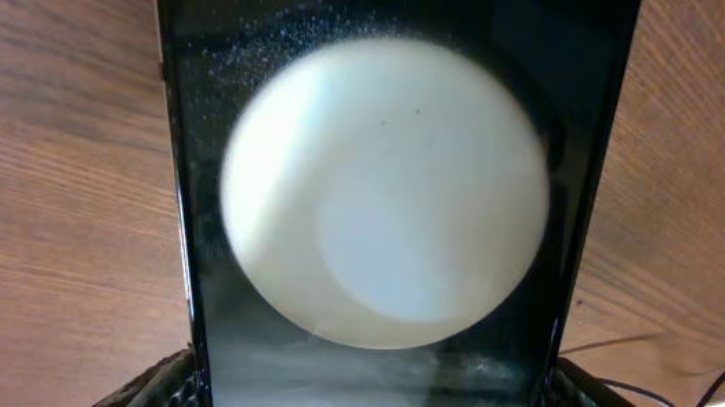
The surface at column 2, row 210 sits 14 cm from the camera.
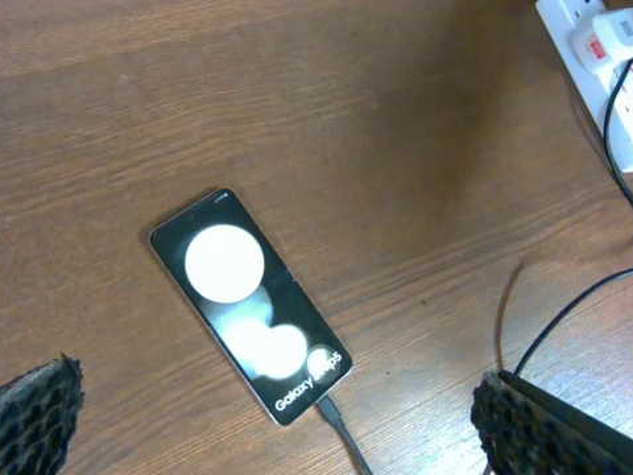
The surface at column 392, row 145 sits 38 cm from the camera.
